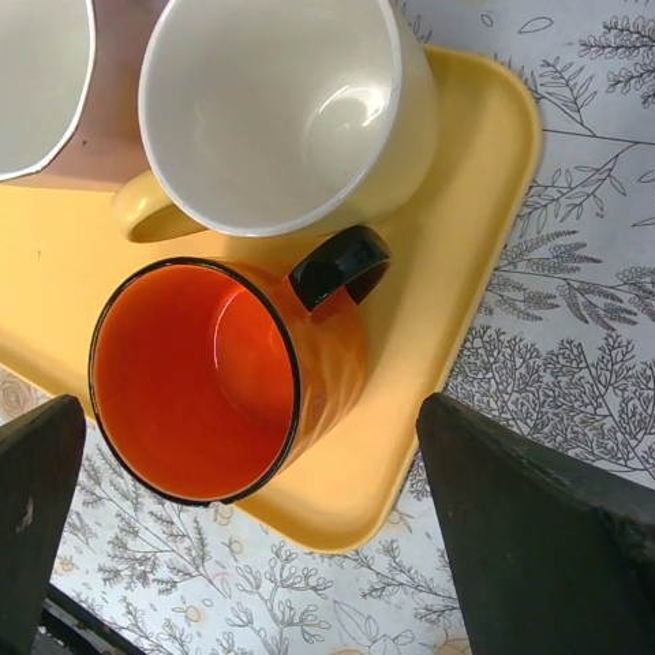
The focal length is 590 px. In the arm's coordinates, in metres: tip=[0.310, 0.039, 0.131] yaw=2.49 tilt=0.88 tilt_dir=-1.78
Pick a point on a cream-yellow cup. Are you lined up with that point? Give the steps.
Cream-yellow cup: pixel (289, 92)
Going straight down, the gripper lands at: (320, 376)
Error right in the image ≈ -0.031 m
Error up in the image ≈ 0.105 m
Image right, in the arm's axes = (cos(yaw), sin(yaw)) = (cos(2.49), sin(2.49)) = (-0.795, 0.606)
Image up, in the arm's axes = (-sin(yaw), cos(yaw)) = (-0.606, -0.795)
Move = error right × image right + error up × image up = -0.031 × (-0.795, 0.606) + 0.105 × (-0.606, -0.795) = (-0.039, -0.102) m
Target = tip + move = (0.310, 0.039) + (-0.039, -0.102) = (0.271, -0.063) m
Distance to move = √((-0.039)² + (-0.102)²) = 0.109 m
Lined up (within 0.02 m)? 0.109 ≥ 0.02, so no
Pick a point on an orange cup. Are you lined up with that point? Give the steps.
Orange cup: pixel (225, 367)
Going straight down, the gripper lands at: (320, 376)
Error right in the image ≈ -0.077 m
Error up in the image ≈ -0.013 m
Image right, in the arm's axes = (cos(yaw), sin(yaw)) = (cos(2.49), sin(2.49)) = (-0.795, 0.606)
Image up, in the arm's axes = (-sin(yaw), cos(yaw)) = (-0.606, -0.795)
Move = error right × image right + error up × image up = -0.077 × (-0.795, 0.606) + (-0.013) × (-0.606, -0.795) = (0.069, -0.036) m
Target = tip + move = (0.310, 0.039) + (0.069, -0.036) = (0.379, 0.003) m
Distance to move = √(0.069² + (-0.036)²) = 0.078 m
Lined up (within 0.02 m)? 0.078 ≥ 0.02, so no
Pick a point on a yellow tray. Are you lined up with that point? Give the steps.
Yellow tray: pixel (37, 253)
Going straight down, the gripper lands at: (320, 376)
Error right in the image ≈ -0.207 m
Error up in the image ≈ 0.046 m
Image right, in the arm's axes = (cos(yaw), sin(yaw)) = (cos(2.49), sin(2.49)) = (-0.795, 0.606)
Image up, in the arm's axes = (-sin(yaw), cos(yaw)) = (-0.606, -0.795)
Move = error right × image right + error up × image up = -0.207 × (-0.795, 0.606) + 0.046 × (-0.606, -0.795) = (0.137, -0.162) m
Target = tip + move = (0.310, 0.039) + (0.137, -0.162) = (0.447, -0.123) m
Distance to move = √(0.137² + (-0.162)²) = 0.212 m
Lined up (within 0.02 m)? 0.212 ≥ 0.02, so no
